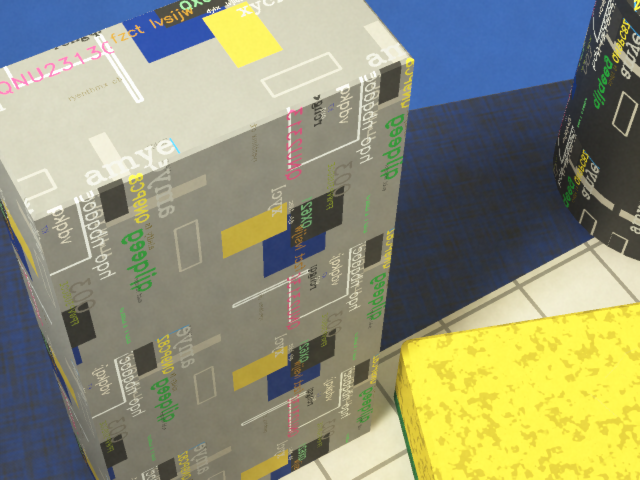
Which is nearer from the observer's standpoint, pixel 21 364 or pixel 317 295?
pixel 317 295

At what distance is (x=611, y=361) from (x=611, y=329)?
1.2 centimetres

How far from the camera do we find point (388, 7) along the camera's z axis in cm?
158.7

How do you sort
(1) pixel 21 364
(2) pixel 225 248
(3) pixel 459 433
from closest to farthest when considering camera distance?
(2) pixel 225 248 → (3) pixel 459 433 → (1) pixel 21 364

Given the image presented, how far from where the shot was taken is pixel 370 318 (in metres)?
0.343

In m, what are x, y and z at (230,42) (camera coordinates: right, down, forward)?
(-0.019, -0.042, 0.261)

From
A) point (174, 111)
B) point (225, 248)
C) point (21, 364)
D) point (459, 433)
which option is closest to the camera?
point (174, 111)

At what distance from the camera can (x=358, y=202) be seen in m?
0.293

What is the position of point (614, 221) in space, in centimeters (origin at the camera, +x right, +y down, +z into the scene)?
(10.4, -0.7, 43.4)

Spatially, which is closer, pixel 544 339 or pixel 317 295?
pixel 317 295

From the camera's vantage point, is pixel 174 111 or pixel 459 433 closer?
pixel 174 111

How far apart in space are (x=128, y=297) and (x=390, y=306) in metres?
0.179

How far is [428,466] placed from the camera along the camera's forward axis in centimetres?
37.0

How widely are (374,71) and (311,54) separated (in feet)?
0.046

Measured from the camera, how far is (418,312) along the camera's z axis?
43.5 centimetres

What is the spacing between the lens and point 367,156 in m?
0.279

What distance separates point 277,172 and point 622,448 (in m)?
0.162

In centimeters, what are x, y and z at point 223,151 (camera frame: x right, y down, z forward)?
(-2.0, -1.8, 25.0)

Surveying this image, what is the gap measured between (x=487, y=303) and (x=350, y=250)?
14.1 centimetres

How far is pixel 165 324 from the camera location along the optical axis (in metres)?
0.288

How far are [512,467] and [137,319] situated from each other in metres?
0.138

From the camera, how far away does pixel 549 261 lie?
1.473 feet

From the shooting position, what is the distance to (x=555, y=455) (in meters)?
0.365
